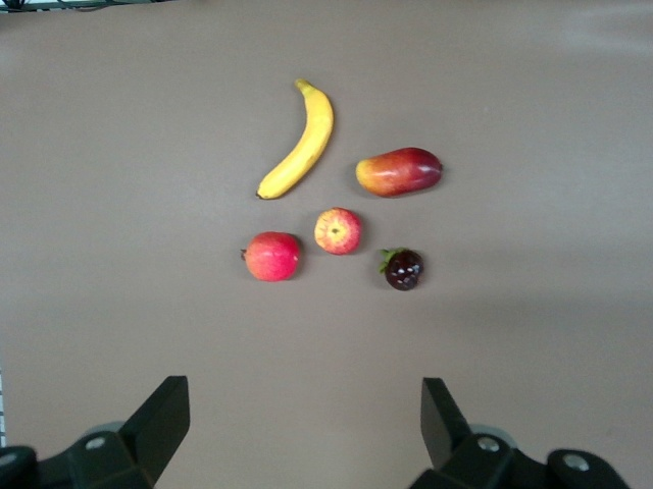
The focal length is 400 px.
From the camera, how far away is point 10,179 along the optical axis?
68.2cm

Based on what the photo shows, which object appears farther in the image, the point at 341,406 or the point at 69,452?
the point at 341,406

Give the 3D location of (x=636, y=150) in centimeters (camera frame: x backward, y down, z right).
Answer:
(-56.4, -14.2, 44.1)

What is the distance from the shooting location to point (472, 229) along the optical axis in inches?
23.66

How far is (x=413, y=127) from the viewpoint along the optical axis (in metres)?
0.597

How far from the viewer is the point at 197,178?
64.4 cm

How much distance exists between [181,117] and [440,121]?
410mm

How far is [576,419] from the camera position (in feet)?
1.994

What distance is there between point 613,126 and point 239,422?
745 millimetres

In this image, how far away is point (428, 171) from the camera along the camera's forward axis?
0.552m

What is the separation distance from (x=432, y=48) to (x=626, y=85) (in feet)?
0.918

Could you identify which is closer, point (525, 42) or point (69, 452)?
point (69, 452)

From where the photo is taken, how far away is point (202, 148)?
638 mm

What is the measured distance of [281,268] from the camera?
22.87 inches

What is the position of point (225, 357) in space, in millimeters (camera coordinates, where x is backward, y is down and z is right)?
(-666, 183, -175)

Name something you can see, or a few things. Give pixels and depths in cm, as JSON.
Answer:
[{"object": "banana", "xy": [302, 143], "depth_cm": 58.7}]

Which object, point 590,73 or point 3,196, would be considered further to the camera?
point 3,196

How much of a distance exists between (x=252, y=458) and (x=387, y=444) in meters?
0.233
